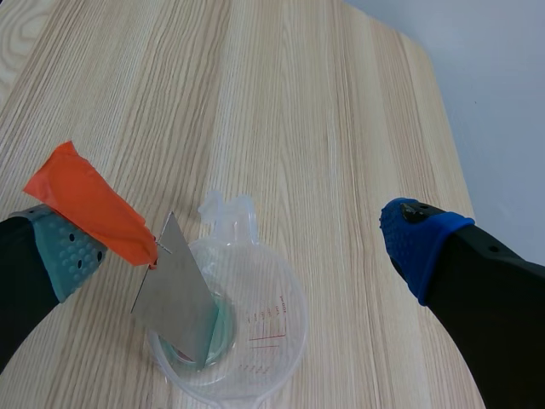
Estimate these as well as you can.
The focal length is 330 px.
[request] How far off is the thin metal sheet at column 175, row 295 from whoever took this picture (centimeters)?
[reply] 16.1 centimeters.
[request] Checking: how far is the spot at column 52, row 239 from my camera right now (centimeters)?
[reply] 8.6 centimeters.
[request] Which would the camera see as farther away: the spot at column 273, row 90 or the spot at column 82, row 303?
[reply] The spot at column 273, row 90.
[request] The spot at column 82, row 303 is how far from the thin metal sheet at column 175, row 295 (centimeters)?
[reply] 11.3 centimeters.
[request] How much extra depth does the spot at column 363, row 81 have over the spot at column 351, row 277 (centimeters)?
[reply] 15.5 centimeters.
[request] The spot at column 363, row 81 to the spot at column 351, row 277, how far (centimeters)?
[reply] 30.4 centimeters.
[request] distance from camera to the spot at column 164, row 192 (centimeters)?
[reply] 29.0 centimeters.
